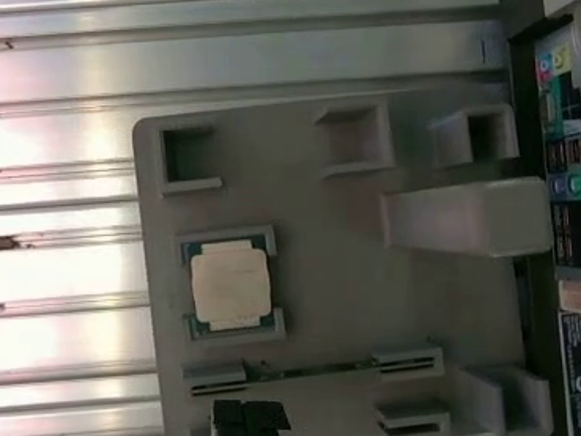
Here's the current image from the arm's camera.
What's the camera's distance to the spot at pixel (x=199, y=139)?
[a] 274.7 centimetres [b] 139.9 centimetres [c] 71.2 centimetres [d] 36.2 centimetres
d

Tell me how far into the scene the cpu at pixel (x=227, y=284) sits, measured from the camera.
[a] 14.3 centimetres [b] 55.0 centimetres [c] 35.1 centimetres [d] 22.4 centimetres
c

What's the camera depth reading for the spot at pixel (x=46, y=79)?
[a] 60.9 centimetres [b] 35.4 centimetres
b

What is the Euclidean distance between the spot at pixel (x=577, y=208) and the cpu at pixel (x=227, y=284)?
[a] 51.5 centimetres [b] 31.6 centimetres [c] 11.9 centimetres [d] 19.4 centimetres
d

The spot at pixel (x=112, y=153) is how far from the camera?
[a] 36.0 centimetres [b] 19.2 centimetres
a

